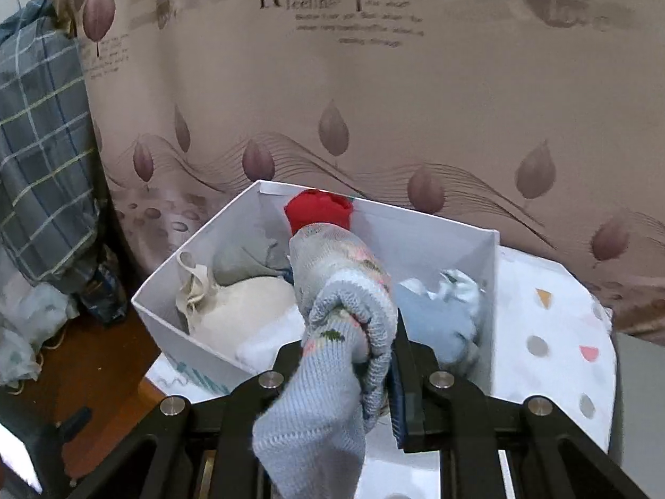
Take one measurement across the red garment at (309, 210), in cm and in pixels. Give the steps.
True size ≈ 7.1 cm
Opposite edges: (285, 213), (352, 207)
Size in the image = √((352 - 285)² + (213 - 207)²) = 67 px
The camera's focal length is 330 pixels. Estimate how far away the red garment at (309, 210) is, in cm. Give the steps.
Depth = focal length × true size / size in the image = 330 × 7.1 / 67 = 35.0 cm
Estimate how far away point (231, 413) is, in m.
0.07
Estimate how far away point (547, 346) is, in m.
0.34
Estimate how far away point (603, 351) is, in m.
0.33
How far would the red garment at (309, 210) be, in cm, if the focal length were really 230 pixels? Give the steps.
Depth = focal length × true size / size in the image = 230 × 7.1 / 67 = 24.4 cm
